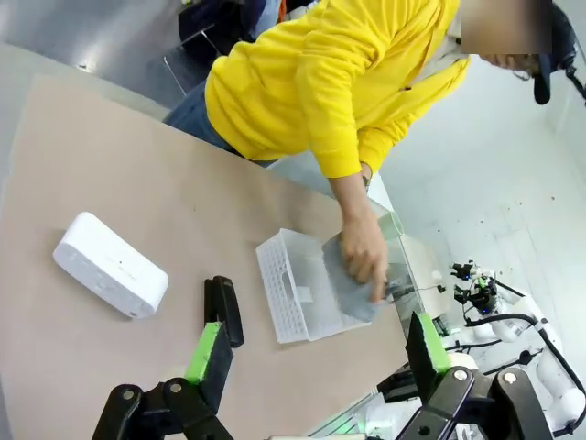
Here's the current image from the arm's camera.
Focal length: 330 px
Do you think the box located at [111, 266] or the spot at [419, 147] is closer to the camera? The box located at [111, 266].
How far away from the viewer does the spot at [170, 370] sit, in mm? Approximately 397 mm.
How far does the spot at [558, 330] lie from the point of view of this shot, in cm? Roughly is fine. Approximately 275 cm.
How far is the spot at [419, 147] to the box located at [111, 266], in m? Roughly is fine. Approximately 3.75 m.
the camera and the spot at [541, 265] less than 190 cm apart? No.
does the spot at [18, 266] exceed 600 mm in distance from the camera No.
